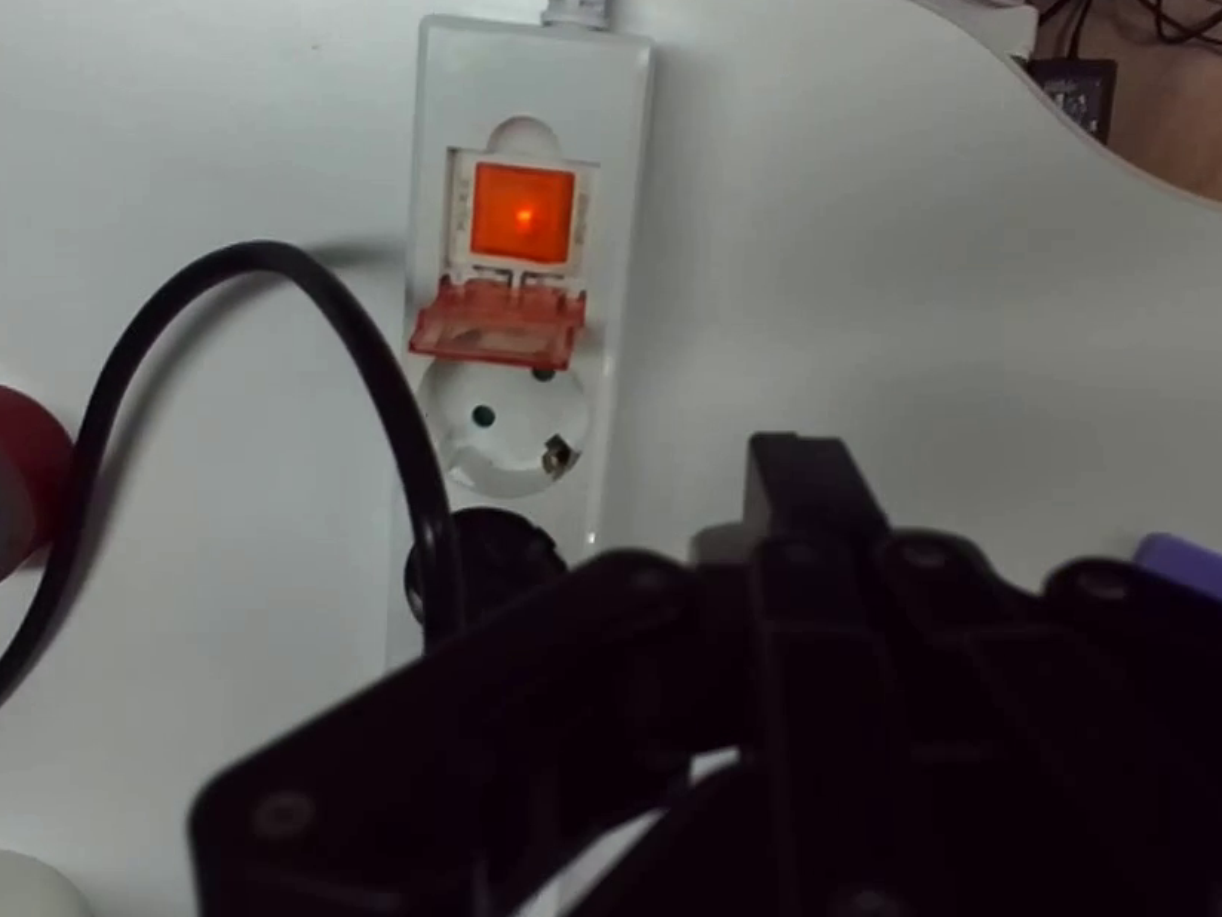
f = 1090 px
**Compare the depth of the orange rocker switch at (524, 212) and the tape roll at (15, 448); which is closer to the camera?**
That's the orange rocker switch.

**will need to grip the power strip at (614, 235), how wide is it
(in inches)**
My estimate is 2 inches.

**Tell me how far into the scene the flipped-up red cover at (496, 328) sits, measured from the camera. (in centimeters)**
Roughly 22 centimeters from the viewpoint.

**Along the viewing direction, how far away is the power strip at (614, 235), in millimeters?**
Maybe 231 millimeters.

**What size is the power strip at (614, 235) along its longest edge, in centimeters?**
It comes to about 11 centimeters.

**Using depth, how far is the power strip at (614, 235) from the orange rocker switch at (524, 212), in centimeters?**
Around 2 centimeters, point to point.

